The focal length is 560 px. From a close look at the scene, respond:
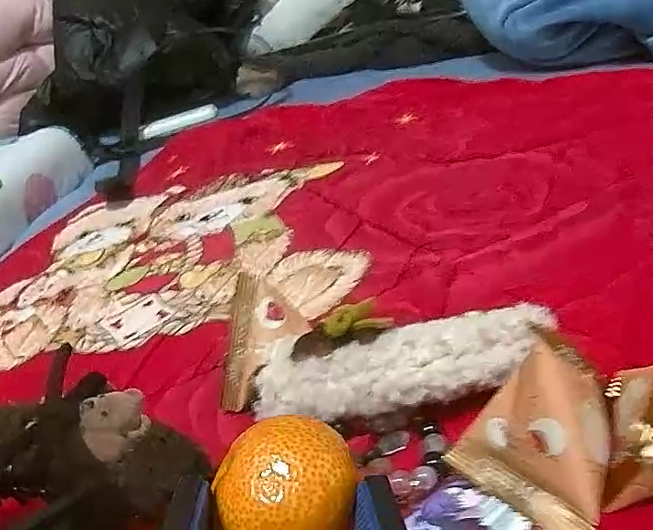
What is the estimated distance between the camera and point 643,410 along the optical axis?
143mm

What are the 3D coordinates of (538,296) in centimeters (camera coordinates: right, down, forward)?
(10.3, 1.3, 25.9)

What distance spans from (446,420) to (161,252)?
0.956ft

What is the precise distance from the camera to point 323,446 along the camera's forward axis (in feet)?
0.383

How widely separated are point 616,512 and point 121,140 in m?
0.870

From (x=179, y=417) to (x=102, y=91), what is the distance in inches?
31.13

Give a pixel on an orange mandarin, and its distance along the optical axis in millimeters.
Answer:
[284, 504], 107 millimeters

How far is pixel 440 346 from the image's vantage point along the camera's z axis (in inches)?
7.76

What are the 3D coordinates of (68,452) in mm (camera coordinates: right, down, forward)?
(-71, 51, 138)

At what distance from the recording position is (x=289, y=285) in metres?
0.328

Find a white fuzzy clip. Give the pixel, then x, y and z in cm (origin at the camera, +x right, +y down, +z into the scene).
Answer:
[402,367], at (2.7, 3.6, 19.7)

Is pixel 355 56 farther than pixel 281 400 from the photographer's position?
Yes

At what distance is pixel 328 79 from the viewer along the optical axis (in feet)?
3.037

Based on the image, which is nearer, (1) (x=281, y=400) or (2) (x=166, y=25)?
(1) (x=281, y=400)

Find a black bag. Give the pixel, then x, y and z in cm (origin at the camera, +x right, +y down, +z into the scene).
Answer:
(138,1), at (-33.5, -50.4, 92.8)

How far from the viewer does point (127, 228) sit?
0.500 meters

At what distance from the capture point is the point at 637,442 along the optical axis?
0.141 meters

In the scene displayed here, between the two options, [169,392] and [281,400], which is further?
[169,392]

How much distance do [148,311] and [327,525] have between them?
267 mm

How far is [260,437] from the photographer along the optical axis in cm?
11.9
